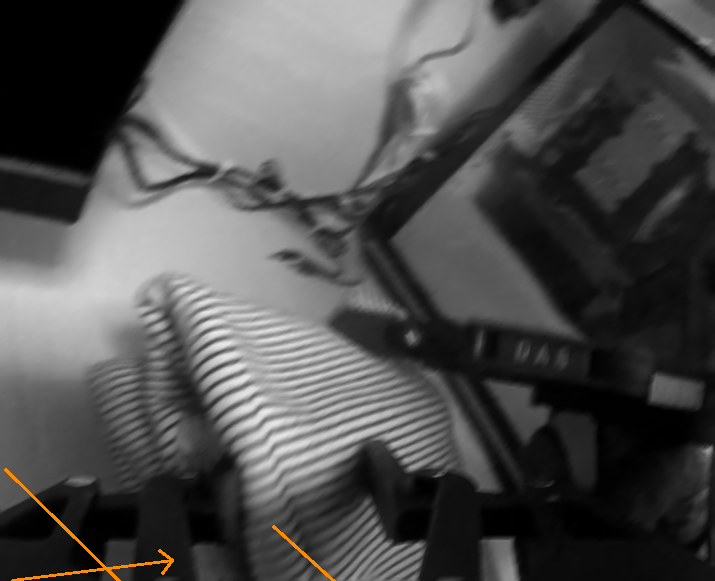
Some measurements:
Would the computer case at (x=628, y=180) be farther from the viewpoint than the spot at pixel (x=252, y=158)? no
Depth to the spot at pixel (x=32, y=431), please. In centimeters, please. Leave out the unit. 15.8
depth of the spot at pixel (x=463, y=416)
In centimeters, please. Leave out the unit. 44.0
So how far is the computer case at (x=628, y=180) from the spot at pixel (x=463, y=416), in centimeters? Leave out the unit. 26.4
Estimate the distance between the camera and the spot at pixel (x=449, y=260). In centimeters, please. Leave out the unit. 46.7
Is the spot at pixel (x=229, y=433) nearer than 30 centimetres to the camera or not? yes
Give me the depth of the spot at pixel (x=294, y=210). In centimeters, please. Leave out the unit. 45.3
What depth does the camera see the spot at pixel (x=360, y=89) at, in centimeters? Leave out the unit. 43.9
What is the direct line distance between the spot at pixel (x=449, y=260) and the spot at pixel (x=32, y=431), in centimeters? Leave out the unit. 38.8
